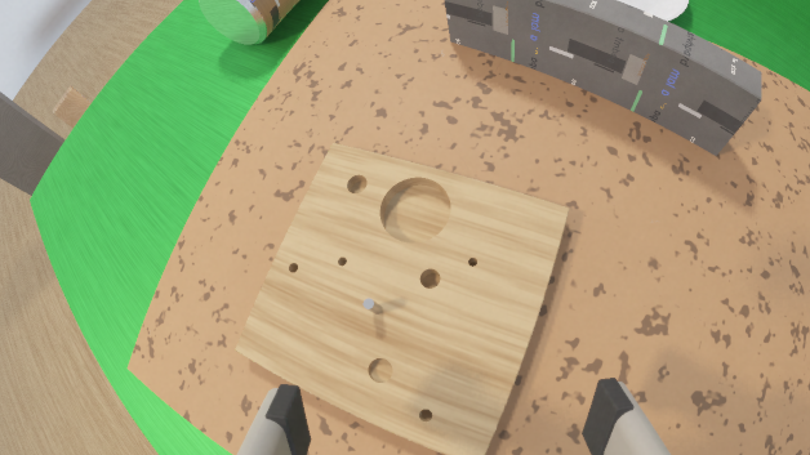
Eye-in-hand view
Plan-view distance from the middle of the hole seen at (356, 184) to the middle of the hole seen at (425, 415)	12.1 cm
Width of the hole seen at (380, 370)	1.1 cm
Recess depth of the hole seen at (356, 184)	0.7 cm
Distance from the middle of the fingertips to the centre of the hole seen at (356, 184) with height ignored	12.3 cm
